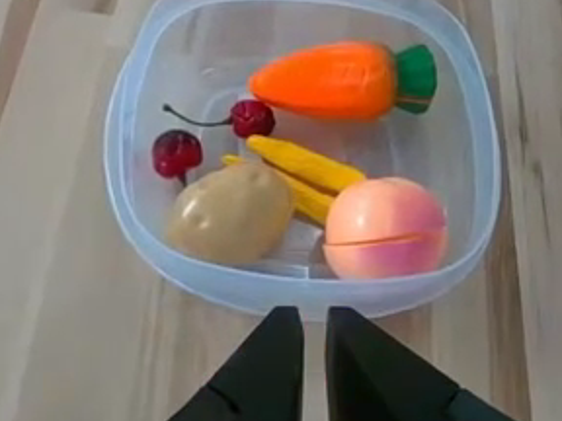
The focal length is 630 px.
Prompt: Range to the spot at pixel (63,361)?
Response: About 27.3 centimeters.

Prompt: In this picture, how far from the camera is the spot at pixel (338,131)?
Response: About 34.2 centimeters.

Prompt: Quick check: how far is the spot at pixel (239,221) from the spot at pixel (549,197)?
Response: About 17.4 centimeters.

